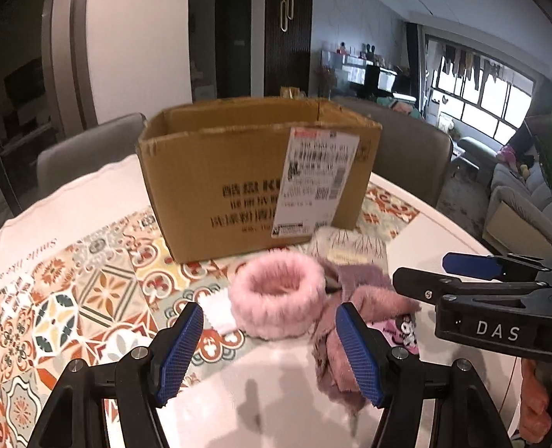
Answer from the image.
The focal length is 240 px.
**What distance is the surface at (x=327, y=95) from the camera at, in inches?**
101 in

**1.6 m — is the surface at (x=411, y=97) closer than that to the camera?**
no

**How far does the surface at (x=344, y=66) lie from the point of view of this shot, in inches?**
105 in

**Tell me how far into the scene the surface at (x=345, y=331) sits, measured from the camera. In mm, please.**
98 mm

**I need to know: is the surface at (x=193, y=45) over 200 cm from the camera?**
yes

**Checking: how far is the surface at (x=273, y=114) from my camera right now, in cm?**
31 cm

